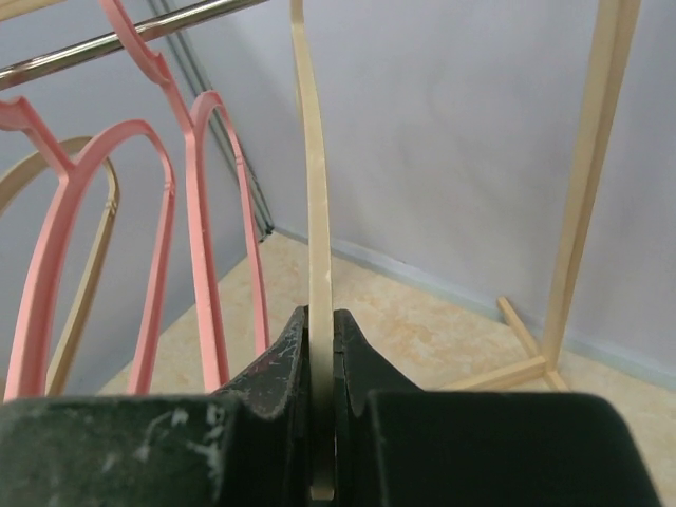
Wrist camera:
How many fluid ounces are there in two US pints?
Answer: Two US pints make 32 US fluid ounces.
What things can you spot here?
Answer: I can see pink and beige hangers, a shiny metal rail, a wooden stand, dark gripper fingers, pale walls and a beige floor.
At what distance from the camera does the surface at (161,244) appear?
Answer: 368 millimetres
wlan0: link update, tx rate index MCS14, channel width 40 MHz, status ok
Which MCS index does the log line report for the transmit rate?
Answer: The log line reports a transmit rate index of MCS14.
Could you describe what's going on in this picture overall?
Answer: The camera looks past a dark gripper toward a metal rail with several hangers on it, some pink and some beige. A light wooden stand rises on the right, and behind everything are plain pale walls and a beige floor.
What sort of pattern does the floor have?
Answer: A mottled, stone-like beige pattern
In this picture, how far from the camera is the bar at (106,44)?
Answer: 233 millimetres
